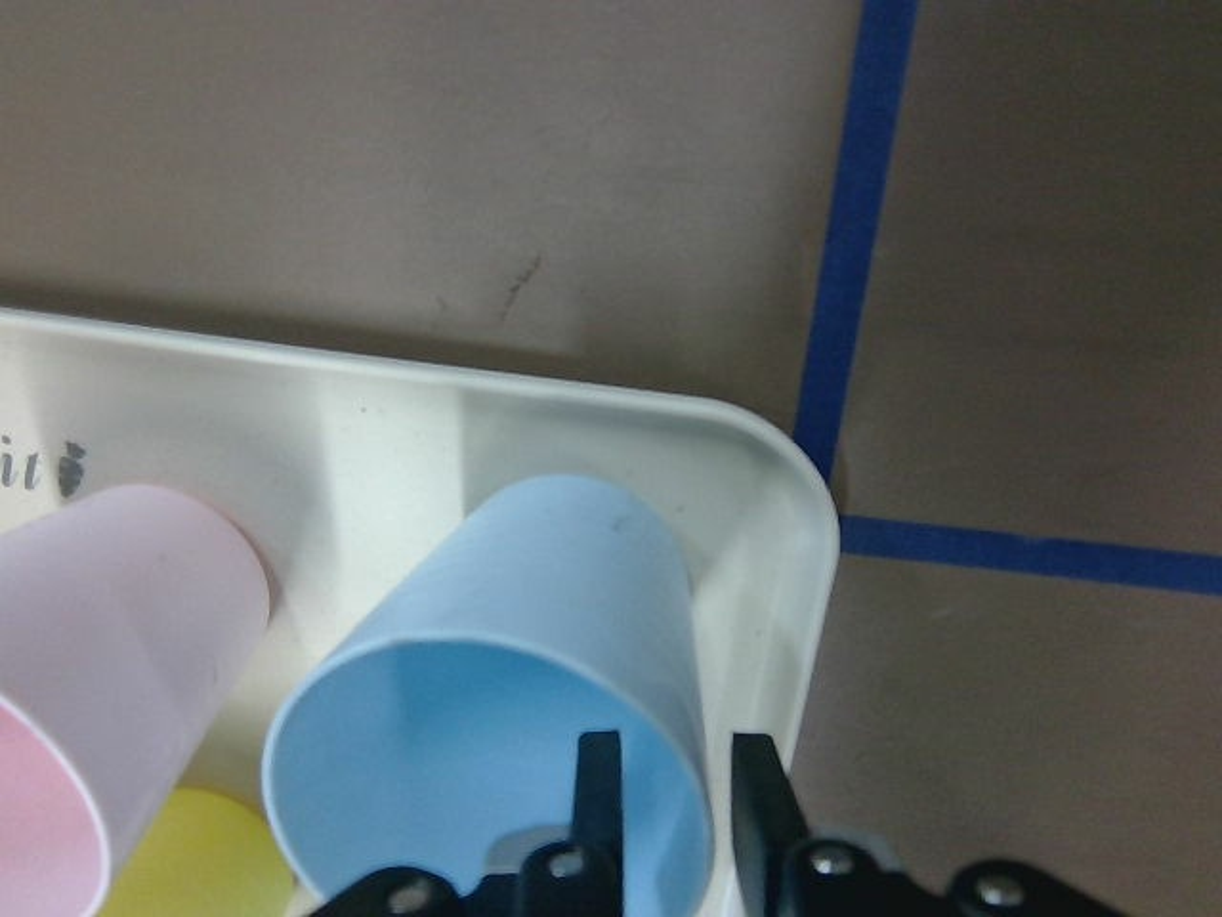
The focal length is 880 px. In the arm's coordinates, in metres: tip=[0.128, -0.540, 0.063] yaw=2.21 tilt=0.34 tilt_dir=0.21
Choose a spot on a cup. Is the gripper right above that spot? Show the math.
Cup: at (134, 610)
Spot straight below the gripper: (683, 779)
Gap right in the picture ≈ -0.114 m
Gap up in the picture ≈ 0.018 m
Picture right, in the arm's axes = (cos(yaw), sin(yaw)) = (cos(2.21), sin(2.21)) = (-0.597, 0.803)
Picture up, in the arm's axes = (-sin(yaw), cos(yaw)) = (-0.803, -0.597)
Move = gap right × picture right + gap up × picture up = -0.114 × (-0.597, 0.803) + 0.018 × (-0.803, -0.597) = (0.054, -0.102) m
Target = tip + move = (0.128, -0.540) + (0.054, -0.102) = (0.182, -0.642) m
Distance to move = √(0.054² + (-0.102)²) = 0.115 m
Lined up (within 0.02 m)? 0.115 ≥ 0.02, so no
